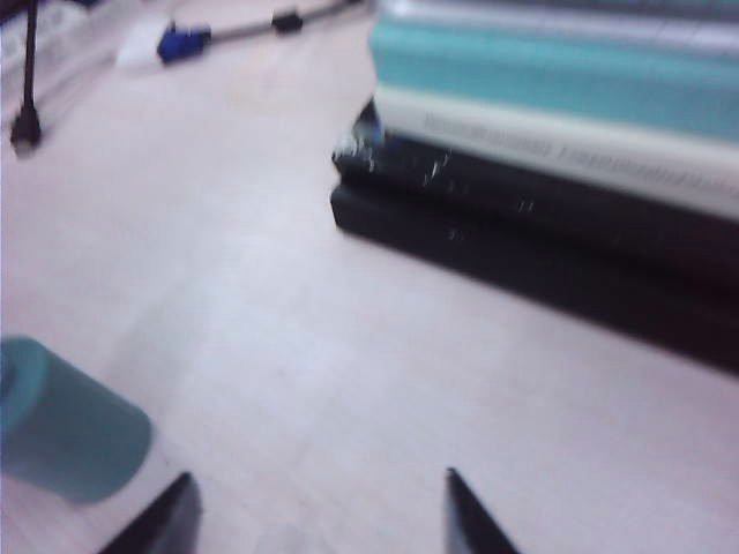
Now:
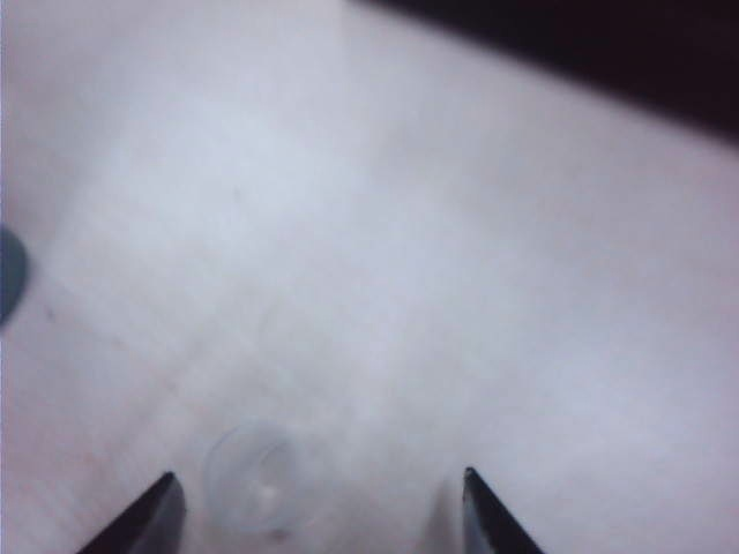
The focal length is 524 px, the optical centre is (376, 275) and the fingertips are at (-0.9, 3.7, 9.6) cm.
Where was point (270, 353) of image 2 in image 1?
[304, 478]
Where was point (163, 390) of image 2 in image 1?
[238, 507]
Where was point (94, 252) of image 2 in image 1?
[192, 418]
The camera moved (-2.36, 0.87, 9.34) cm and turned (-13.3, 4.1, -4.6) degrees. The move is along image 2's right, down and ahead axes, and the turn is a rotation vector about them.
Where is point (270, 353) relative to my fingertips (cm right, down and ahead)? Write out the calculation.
Match in image 1: (304, 478)
Lens distortion: small, but the point shifts too little to triangulate reliably
Depth by eye ≈ 14.0 cm
Right of the camera = (x − centre x) × depth ÷ focal length = (270 − 376) × 14.0 ÷ 524 = -2.8 cm
Down from the camera = (y − centre y) × depth ÷ focal length = (353 − 275) × 14.0 ÷ 524 = 2.1 cm
From the fingertips = (right, down, depth) − fingertips = (-2.8, 2.1, 14.0) − (-0.9, 3.7, 9.6) = (-1.9, -1.6, 4.4) cm
Between the fingers? no
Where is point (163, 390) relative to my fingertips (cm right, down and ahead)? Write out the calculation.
Match in image 1: (238, 507)
Lens distortion: small
With the camera's turn undone = (238, 507) rotated by (13.3, -4.1, 4.6) degrees = (195, 364)
Parallax in x = 195 − 163 = 32 px
Pixels from centre = 195 − 376 = -181 px
Depth = (focal length × move right − pixels from centre × move ahead) ÷ parallax = (524 × (-2.36) − (-181) × 9.34) ÷ 32 = (-1236.64 − (-1690.54)) ÷ 32 = 453.9 ÷ 32 = 14.2 cm
Right of the camera = (x − centre x) × depth ÷ focal length = (163 − 376) × 14.2 ÷ 524 = -5.8 cm
Down from the camera = (y − centre y) × depth ÷ focal length = (390 − 275) × 14.2 ÷ 524 = 3.1 cm
From the fingertips = (right, down, depth) − fingertips = (-5.8, 3.1, 14.2) − (-0.9, 3.7, 9.6) = (-4.9, -0.6, 4.6) cm
Between the fingers? no
